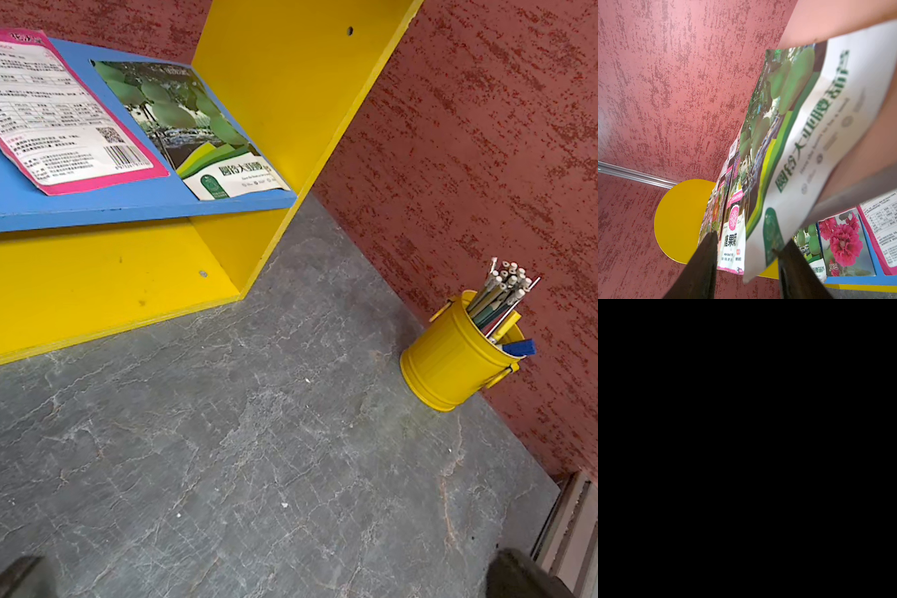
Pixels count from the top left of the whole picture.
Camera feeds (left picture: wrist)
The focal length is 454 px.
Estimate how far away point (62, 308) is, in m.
0.394
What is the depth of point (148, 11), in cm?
57.6
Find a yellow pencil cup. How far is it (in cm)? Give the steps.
Location: (453, 358)
Endpoints: (409, 386), (483, 335)
Span in the image = √((483 - 409)² + (386 - 335)²) = 90 px
True span ≈ 11.0 cm
Distance from the camera = focal length × true span / span in the image = 454 × 11.0 / 90 = 55.5 cm
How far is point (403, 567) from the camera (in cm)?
41.0
